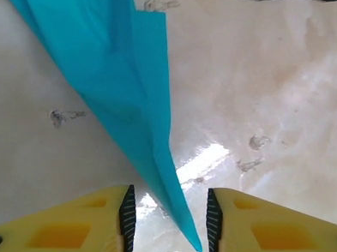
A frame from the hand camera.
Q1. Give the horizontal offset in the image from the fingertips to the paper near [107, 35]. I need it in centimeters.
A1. Roughly 2.3 cm to the left for the paper near [107, 35].

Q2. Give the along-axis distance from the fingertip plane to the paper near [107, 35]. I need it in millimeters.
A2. 44 mm ahead.

